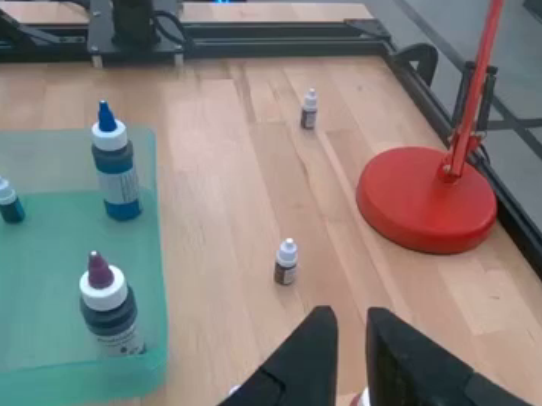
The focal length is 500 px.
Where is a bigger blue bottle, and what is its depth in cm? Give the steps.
Location: (112, 148)
Edge pixels: (95, 164), (131, 158)
Size in the image = √((131 - 95)² + (164 - 158)²) = 36 px
True size ≈ 3.1 cm
Depth = focal length · true size / size in the image = 500 · 3.1 / 36 = 43.1 cm
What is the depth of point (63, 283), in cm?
42.1
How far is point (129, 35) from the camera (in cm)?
66.1
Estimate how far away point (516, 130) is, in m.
2.492
